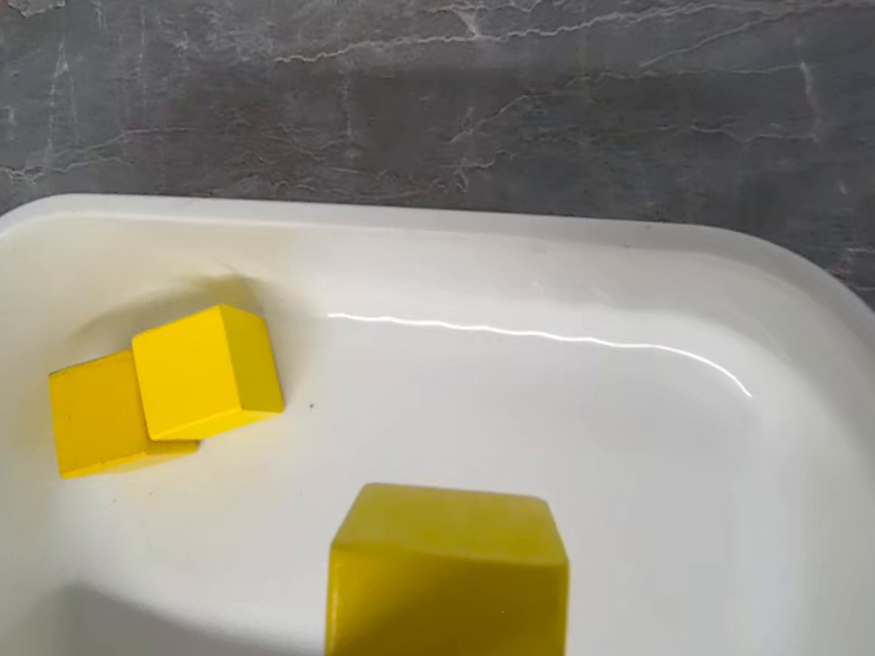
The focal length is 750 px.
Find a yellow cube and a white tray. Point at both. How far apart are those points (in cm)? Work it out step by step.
Yellow cube: pixel (99, 430), depth ≈ 22.2 cm
White tray: pixel (651, 374), depth ≈ 21.5 cm
Gap across the image ≈ 16.2 cm
Depth gap = 22.2 - 21.5 = 0.7 cm
Distance = √(gap across the image² + depth gap²) = √(16.2² + 0.7²) = 16.2 cm
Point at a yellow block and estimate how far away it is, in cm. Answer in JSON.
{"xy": [450, 565], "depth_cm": 8.8}
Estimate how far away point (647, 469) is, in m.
0.21
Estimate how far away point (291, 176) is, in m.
0.25
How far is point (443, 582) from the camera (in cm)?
8.8
